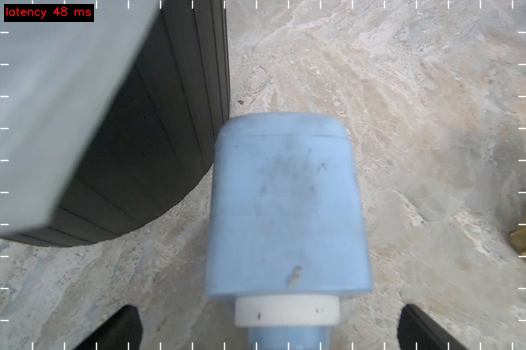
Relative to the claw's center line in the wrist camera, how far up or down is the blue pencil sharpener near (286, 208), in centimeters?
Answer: Moving 3.6 cm up aligns it.
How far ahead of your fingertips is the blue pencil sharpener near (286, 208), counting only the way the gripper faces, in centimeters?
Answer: About 0.9 cm, forward only.
